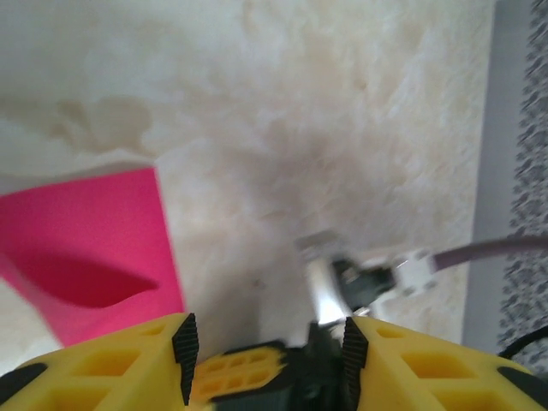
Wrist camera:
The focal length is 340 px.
The pink paper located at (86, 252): still ahead of the fingertips after they advance 6.9 cm in the direction they face? (yes/no)
Answer:
No
What's the left-right separation from the fingertips to the pink paper (cm)? Leave out the unit. Use signs: + is right.
Answer:
-8.0
